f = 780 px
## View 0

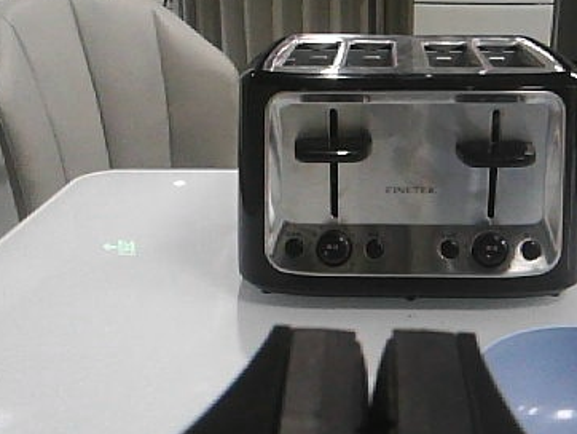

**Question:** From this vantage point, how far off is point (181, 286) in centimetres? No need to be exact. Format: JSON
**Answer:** {"value_cm": 64}

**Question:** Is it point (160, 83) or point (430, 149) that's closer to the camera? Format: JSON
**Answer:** {"value": "point (430, 149)"}

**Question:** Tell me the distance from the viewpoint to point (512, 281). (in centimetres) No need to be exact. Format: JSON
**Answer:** {"value_cm": 56}

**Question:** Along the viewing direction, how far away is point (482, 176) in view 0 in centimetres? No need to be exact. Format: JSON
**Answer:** {"value_cm": 55}

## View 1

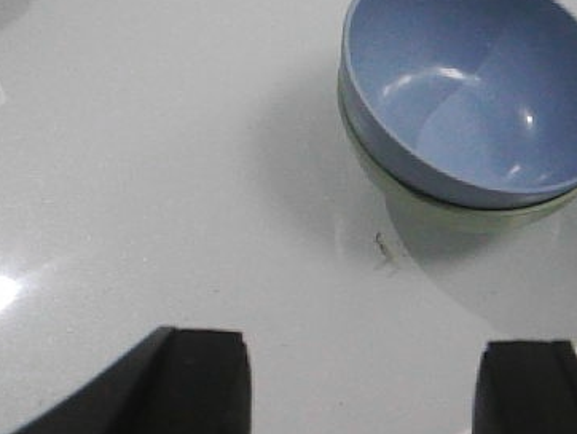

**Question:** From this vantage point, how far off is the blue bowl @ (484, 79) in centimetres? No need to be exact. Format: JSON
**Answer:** {"value_cm": 40}

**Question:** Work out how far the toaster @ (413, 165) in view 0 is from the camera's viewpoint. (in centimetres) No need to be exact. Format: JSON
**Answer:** {"value_cm": 56}

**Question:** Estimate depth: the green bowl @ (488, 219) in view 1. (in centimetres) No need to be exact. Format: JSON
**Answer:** {"value_cm": 33}

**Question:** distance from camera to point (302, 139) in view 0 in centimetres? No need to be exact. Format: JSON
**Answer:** {"value_cm": 56}

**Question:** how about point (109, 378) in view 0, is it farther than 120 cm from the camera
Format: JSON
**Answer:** {"value": false}

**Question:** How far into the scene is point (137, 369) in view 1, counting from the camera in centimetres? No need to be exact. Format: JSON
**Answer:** {"value_cm": 10}

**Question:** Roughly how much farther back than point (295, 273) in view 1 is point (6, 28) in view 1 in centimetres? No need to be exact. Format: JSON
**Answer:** {"value_cm": 8}

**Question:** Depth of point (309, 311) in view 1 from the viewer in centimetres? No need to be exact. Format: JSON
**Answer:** {"value_cm": 37}

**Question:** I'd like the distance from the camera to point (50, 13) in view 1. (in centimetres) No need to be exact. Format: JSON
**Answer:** {"value_cm": 47}

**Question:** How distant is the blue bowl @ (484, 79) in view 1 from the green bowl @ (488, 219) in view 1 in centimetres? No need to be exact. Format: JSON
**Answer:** {"value_cm": 11}

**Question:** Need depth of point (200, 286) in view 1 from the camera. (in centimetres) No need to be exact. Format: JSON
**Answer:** {"value_cm": 38}

